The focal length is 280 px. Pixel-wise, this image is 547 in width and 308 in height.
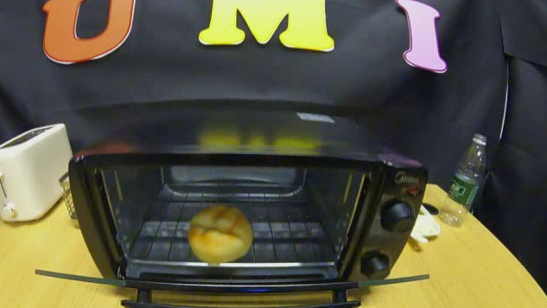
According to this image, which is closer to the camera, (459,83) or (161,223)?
(161,223)

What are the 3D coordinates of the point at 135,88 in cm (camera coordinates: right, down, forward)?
(-33.4, -20.5, 62.1)

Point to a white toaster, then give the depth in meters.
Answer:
[26, 170], 0.337 meters

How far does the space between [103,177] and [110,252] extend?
0.294 ft

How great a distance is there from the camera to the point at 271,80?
2.211ft

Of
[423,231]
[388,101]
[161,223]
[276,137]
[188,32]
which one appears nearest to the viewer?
[276,137]

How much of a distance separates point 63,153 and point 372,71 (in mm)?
777

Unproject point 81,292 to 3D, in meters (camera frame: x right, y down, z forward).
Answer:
(-0.230, 0.173, 0.229)

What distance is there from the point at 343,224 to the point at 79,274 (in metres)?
0.33

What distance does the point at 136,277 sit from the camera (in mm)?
239

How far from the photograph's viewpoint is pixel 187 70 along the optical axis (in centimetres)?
63.9

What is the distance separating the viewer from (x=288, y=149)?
0.22 meters

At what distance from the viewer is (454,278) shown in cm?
30.7

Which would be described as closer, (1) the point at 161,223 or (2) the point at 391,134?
(1) the point at 161,223

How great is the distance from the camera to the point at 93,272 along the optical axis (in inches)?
10.54

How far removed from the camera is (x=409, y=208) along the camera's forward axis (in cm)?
22.6

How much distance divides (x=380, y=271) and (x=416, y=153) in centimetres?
62.2

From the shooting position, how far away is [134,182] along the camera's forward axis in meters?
0.29
